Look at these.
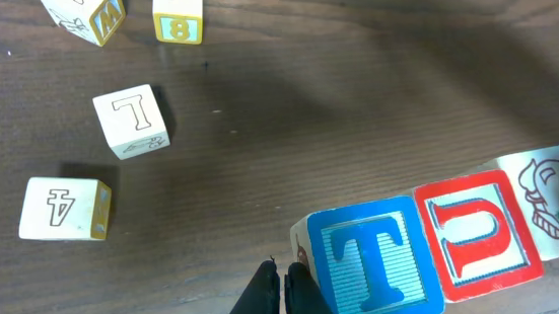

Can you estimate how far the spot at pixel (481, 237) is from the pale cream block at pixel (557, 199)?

About 2.8 centimetres

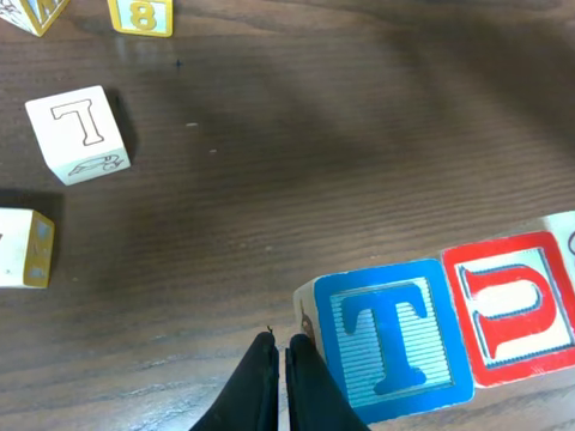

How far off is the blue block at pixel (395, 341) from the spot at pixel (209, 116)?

About 16.1 centimetres

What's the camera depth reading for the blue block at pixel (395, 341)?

About 7.9 centimetres

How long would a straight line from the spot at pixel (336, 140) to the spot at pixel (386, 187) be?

About 4.0 centimetres

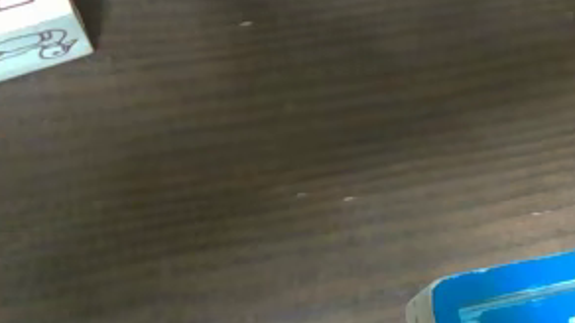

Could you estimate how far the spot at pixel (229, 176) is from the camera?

About 18.0 centimetres

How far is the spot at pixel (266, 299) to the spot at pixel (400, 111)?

About 6.7 centimetres

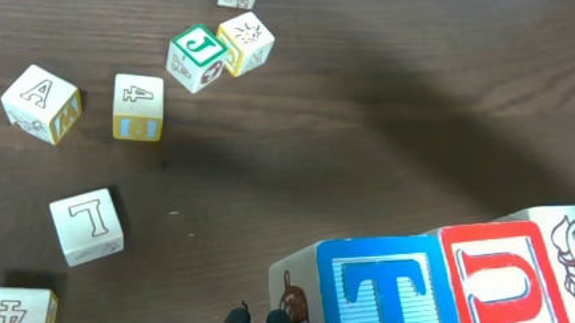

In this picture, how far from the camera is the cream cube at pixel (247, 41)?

About 30.8 centimetres

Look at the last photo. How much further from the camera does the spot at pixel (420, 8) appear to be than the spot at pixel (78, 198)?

About 22.5 centimetres

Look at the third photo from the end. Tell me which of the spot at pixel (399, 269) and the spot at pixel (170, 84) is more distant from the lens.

The spot at pixel (170, 84)

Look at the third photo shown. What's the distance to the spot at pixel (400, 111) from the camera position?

About 18.9 centimetres

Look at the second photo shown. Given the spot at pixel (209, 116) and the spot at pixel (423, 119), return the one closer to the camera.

The spot at pixel (209, 116)

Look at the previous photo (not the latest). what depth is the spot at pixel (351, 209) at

About 18.2 centimetres

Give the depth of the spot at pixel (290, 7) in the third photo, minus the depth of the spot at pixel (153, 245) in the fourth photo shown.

-6.2 centimetres

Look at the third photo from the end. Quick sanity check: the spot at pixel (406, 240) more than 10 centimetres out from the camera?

Yes

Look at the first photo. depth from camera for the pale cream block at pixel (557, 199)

About 9.0 centimetres

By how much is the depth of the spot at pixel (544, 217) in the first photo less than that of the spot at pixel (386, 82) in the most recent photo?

29.3 centimetres

